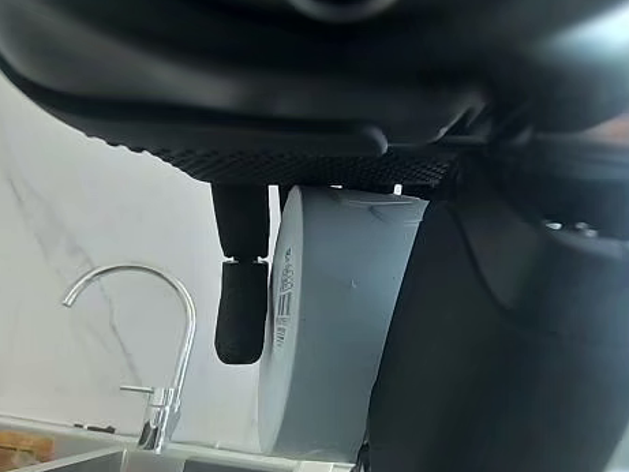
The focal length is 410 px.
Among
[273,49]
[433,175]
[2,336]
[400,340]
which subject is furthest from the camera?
[2,336]

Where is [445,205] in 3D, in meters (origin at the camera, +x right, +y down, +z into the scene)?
(0.020, -0.005, 0.064)

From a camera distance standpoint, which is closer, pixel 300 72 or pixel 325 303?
pixel 300 72

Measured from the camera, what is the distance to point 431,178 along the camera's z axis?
9.8 centimetres

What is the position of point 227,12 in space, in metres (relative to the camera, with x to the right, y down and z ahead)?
(-0.010, -0.026, 0.051)

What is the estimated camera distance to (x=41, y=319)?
810mm

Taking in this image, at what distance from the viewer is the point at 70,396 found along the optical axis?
2.516 ft

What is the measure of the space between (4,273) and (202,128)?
0.975 metres

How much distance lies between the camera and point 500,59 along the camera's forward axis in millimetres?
50

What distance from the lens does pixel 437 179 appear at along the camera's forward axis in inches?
3.77

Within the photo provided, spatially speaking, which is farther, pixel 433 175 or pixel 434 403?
pixel 433 175

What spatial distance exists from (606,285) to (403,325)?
1.31 inches

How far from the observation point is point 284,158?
8.7cm

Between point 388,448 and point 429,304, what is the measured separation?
0.029 m

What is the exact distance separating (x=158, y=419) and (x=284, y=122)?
694 millimetres

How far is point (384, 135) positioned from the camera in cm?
6.0

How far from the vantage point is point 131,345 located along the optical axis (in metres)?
0.790
